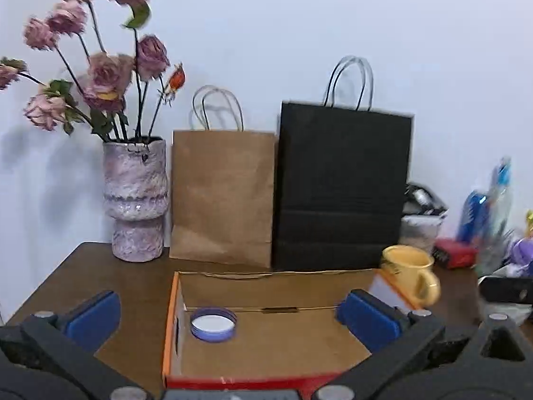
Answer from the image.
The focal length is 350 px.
the brown paper bag located at x=223, y=172 est. width (cm): 21
width of the mottled purple vase in scene (cm): 13
viewer distance to the purple-rimmed round lid (cm): 49
physical length of the brown paper bag located at x=223, y=172 (cm): 36
the purple-rimmed round lid span across (cm): 6
the mottled purple vase located at x=136, y=194 to the brown paper bag located at x=223, y=172 straight line (cm): 18
